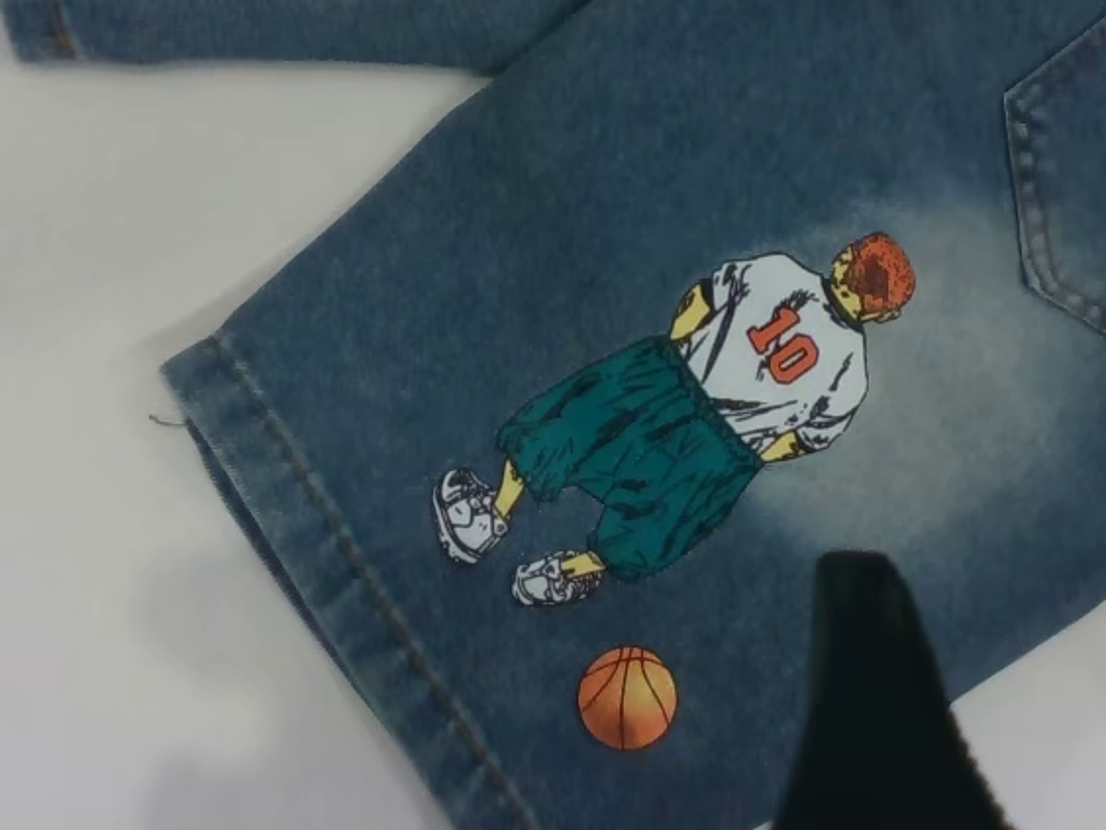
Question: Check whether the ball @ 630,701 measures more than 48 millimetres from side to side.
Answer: no

